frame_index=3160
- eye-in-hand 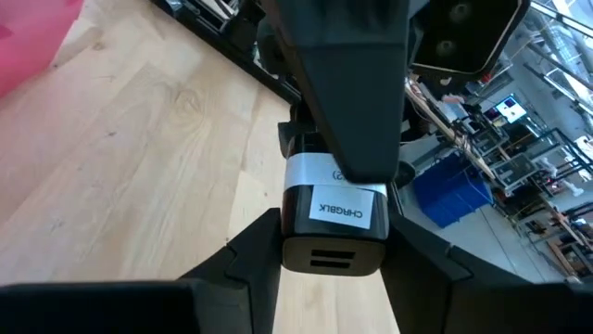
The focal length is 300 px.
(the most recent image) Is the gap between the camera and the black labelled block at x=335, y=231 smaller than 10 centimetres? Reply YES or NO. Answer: YES.
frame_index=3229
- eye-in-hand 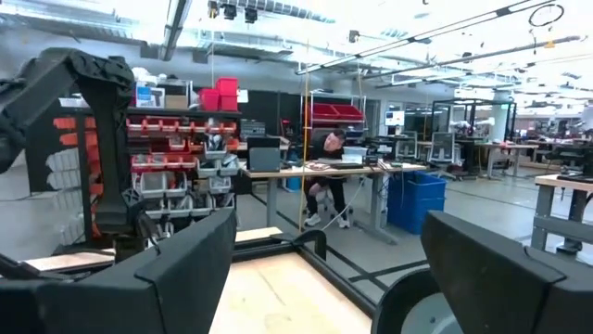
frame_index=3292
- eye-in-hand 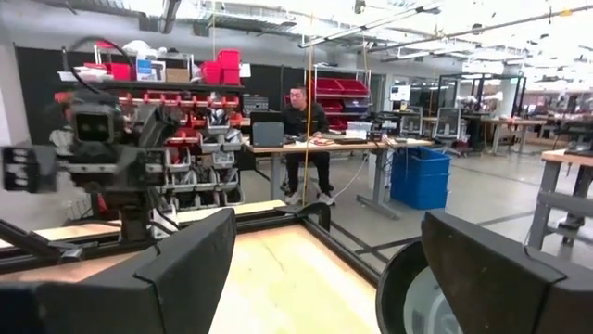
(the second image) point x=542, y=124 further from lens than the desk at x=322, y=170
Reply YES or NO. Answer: YES.
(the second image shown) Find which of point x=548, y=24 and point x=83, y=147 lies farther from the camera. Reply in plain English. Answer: The farther one is point x=548, y=24.
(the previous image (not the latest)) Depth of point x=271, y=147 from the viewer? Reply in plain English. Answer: Point x=271, y=147 sits about 225.2 centimetres away.
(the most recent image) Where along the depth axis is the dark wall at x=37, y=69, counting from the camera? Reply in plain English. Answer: Roughly 329.4 centimetres.
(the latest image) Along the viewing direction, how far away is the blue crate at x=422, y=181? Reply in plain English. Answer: It's about 297.8 centimetres away.
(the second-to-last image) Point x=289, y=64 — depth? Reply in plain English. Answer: Point x=289, y=64 sits about 513.7 centimetres away.
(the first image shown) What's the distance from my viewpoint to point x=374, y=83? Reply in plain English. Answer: Approximately 6.8 centimetres.
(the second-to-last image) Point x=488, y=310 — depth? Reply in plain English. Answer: Its depth is about 7.3 centimetres.
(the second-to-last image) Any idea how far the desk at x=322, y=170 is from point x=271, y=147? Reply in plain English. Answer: ~47.6 centimetres
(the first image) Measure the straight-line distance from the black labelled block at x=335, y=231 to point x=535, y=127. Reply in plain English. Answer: Just about 595.4 centimetres.
